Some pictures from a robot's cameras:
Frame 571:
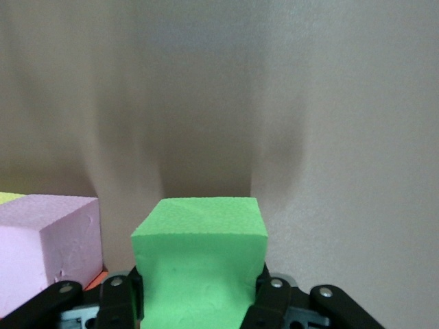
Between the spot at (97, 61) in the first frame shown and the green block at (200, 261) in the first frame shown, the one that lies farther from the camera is the spot at (97, 61) in the first frame shown.
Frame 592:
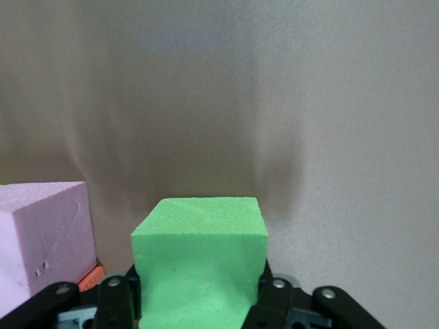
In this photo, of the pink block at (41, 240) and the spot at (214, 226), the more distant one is the pink block at (41, 240).
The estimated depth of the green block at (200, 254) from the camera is 4.4 inches.
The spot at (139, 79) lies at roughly 6.5 inches from the camera.
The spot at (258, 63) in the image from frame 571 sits 6.8 inches from the camera.
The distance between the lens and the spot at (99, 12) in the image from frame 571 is 7.0 inches.
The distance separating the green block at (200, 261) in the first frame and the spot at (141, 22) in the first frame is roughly 6.1 inches.
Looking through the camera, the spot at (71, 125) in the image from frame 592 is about 6.9 inches away.
